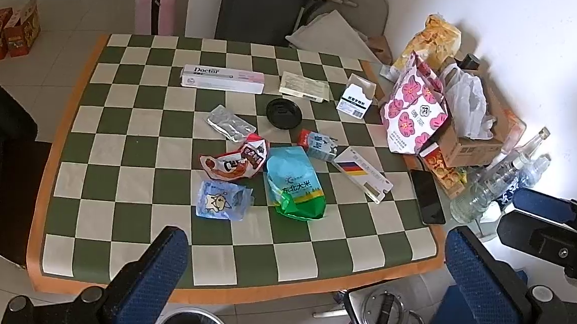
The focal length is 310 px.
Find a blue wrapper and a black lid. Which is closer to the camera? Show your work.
Blue wrapper: at (221, 201), depth ≈ 53.0 cm
Black lid: at (284, 113), depth ≈ 75.9 cm
Comparison: 53.0 < 75.9
Closer to the camera: blue wrapper
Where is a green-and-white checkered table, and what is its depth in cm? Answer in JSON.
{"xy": [77, 249], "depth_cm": 39.2}
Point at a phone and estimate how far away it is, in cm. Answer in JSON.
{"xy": [427, 196], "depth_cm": 74.6}
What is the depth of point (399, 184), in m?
0.748
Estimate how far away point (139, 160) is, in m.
0.550
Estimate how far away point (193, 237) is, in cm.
49.9
